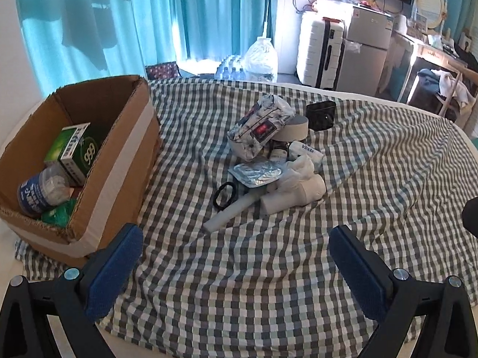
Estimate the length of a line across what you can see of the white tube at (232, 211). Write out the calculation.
Real size ≈ 11.0 cm
Endpoints: (207, 230), (266, 187)
Size in pixels = √((266 - 207)² + (230 - 187)²) = 73 px
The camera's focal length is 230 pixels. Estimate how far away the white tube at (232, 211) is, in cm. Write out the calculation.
Distance from the camera = focal length × real size / size in pixels = 230 × 11.0 / 73 = 34.7 cm
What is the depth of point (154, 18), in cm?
148.9
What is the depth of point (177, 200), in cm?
35.1
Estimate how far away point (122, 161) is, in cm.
26.2
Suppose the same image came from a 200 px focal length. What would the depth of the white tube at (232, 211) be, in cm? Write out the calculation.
Distance from the camera = focal length × real size / size in pixels = 200 × 11.0 / 73 = 30.1 cm
